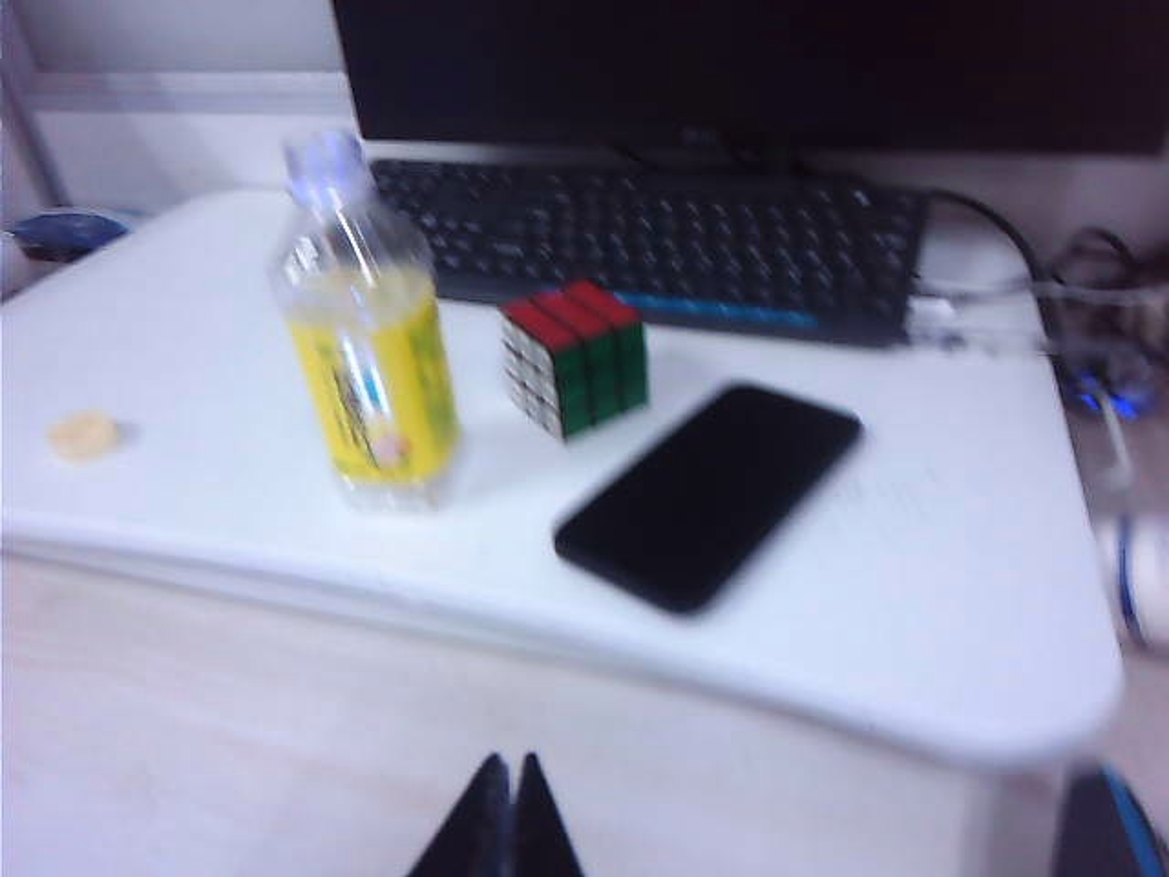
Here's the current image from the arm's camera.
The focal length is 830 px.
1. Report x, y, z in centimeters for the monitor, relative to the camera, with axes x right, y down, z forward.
(12.3, -22.9, 52.9)
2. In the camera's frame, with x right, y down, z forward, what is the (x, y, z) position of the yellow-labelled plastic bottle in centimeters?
(-9.6, -6.7, 33.4)
